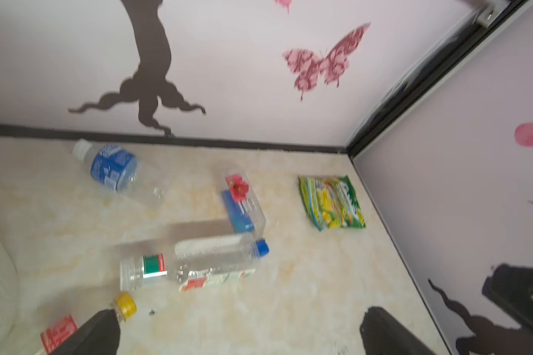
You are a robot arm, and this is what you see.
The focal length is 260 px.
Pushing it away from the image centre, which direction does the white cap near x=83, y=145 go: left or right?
Left

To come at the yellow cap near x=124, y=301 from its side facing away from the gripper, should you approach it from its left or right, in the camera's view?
Left

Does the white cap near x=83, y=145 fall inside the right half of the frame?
No

